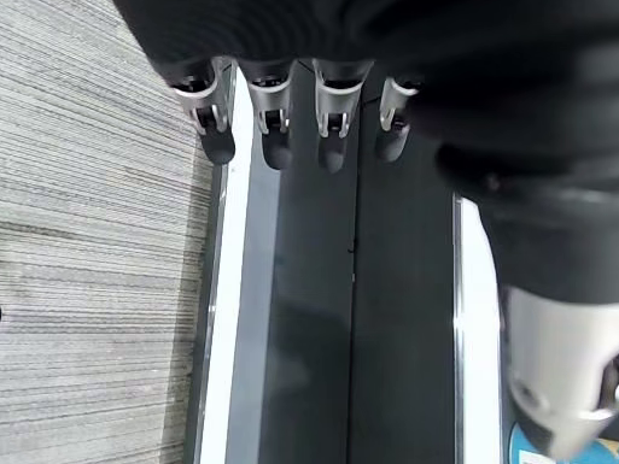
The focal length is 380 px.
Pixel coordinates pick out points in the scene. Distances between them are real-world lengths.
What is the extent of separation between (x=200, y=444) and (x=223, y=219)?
34.7 centimetres

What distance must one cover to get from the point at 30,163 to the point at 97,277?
19.3cm

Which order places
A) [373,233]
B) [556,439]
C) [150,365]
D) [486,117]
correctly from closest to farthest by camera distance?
[486,117], [556,439], [150,365], [373,233]

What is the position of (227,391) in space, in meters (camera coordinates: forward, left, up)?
(0.597, 0.129, -0.252)

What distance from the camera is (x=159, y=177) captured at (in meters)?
0.72

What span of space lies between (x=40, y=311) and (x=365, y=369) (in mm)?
565

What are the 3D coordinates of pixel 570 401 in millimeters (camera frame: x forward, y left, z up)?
(69, -49, -32)

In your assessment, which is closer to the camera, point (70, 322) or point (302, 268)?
point (70, 322)

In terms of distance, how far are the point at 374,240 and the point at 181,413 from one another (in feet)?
1.64

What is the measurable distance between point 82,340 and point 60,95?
0.38 m

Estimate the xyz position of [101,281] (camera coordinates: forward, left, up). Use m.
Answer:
(0.638, 0.337, -0.082)

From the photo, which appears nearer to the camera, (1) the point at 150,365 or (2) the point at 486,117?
(2) the point at 486,117

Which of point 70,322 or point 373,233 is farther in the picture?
point 373,233

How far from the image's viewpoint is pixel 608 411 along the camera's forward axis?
0.225 ft

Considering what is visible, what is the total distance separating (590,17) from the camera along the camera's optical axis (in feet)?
0.13

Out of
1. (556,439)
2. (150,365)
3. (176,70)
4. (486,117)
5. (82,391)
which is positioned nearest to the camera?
(486,117)

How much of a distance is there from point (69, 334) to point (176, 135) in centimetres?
38.9

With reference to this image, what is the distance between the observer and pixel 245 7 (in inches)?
2.54

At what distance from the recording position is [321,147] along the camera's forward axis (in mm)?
192

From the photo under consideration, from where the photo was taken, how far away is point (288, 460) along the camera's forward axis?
0.67m

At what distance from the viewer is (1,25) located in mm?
583

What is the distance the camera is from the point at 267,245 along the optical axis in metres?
0.67

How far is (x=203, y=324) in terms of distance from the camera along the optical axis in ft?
2.10
